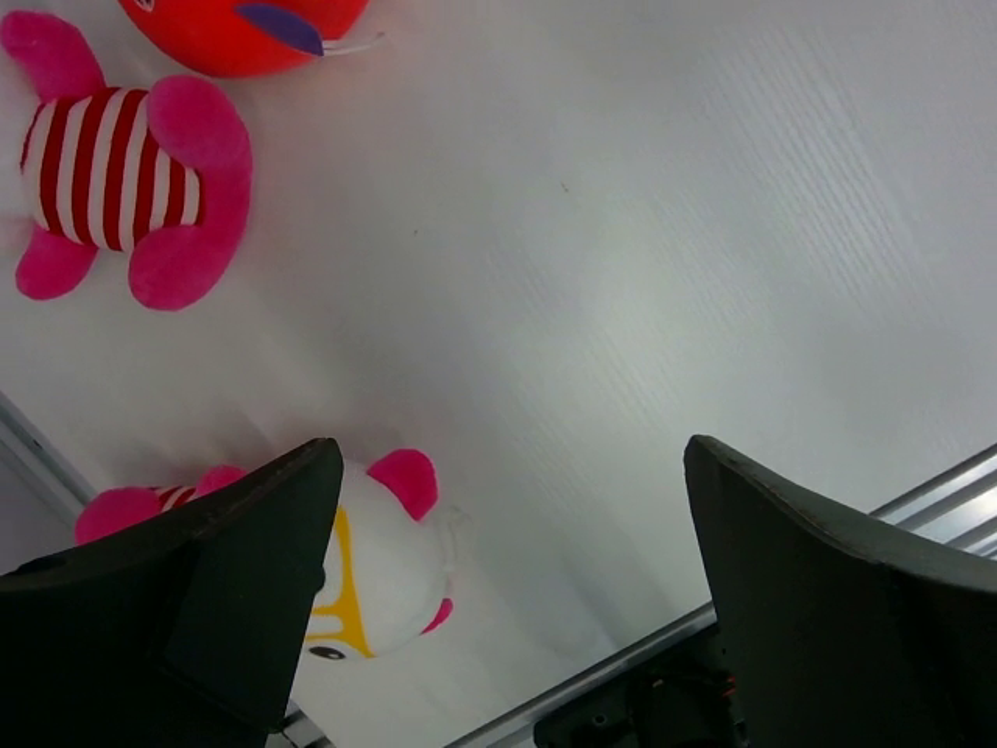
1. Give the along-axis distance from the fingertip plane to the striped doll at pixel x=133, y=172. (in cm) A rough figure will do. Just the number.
17
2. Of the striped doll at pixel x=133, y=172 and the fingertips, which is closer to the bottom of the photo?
the fingertips
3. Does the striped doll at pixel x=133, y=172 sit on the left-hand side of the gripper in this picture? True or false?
true
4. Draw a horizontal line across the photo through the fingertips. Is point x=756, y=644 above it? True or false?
false
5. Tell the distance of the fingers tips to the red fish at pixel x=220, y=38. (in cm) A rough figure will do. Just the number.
22
